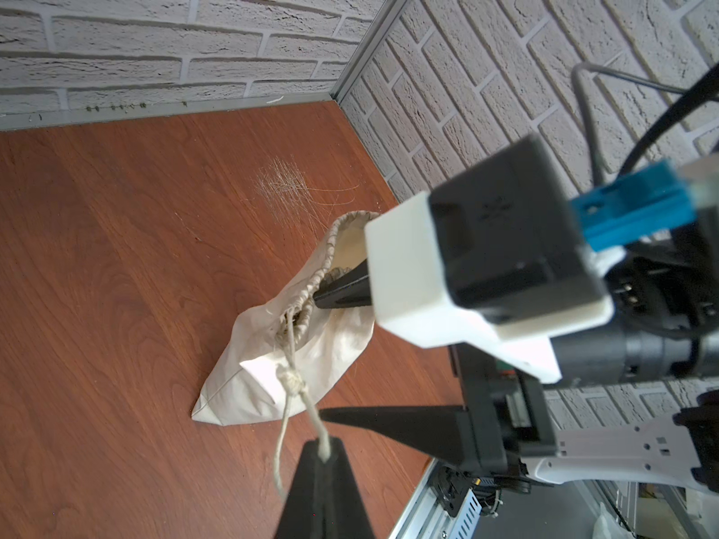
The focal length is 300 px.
Q: Taking depth into account, what's the distance between the point at (366, 179) and the point at (458, 88)?
A: ~24.6 centimeters
Q: distance the point at (551, 139) and the point at (184, 434)
A: ~72.6 centimeters
Q: How do the point at (243, 214) and the point at (148, 289) compare, which is closer to the camera?
A: the point at (148, 289)
Q: Depth to the point at (551, 139), please.
A: ~59.3 centimeters
Q: The point at (552, 111) is less than 30 centimeters from camera, true?
A: no
Q: How far from the camera would you say the point at (184, 434) is?
A: ~33.2 centimeters
Q: distance camera the point at (366, 179)
A: ~72.4 centimeters
Q: Depth reading at the point at (458, 88)?
A: ~65.4 centimeters
